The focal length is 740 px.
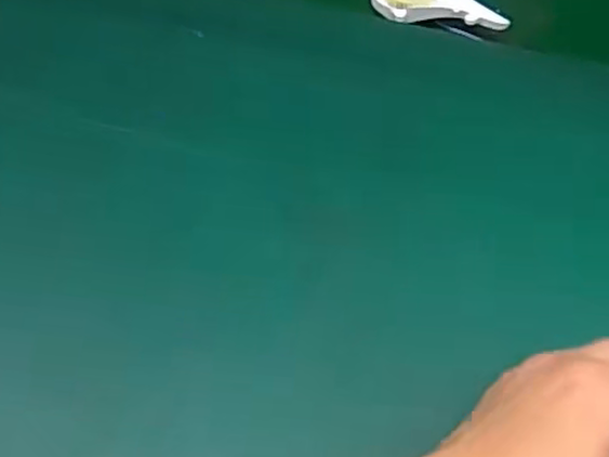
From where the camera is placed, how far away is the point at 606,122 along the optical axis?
1.381 feet

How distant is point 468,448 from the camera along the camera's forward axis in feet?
0.856

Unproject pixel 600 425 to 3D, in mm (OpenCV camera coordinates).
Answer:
(103, 69, 248)

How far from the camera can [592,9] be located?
0.496 meters

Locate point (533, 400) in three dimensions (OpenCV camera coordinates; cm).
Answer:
(8.3, 6.2, 26.0)

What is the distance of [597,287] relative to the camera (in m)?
0.413

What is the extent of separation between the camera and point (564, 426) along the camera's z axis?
0.250 metres

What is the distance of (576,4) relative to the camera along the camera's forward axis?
1.627 feet

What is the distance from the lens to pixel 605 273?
0.414m

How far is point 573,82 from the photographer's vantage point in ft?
1.407

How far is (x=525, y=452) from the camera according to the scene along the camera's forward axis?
9.92 inches
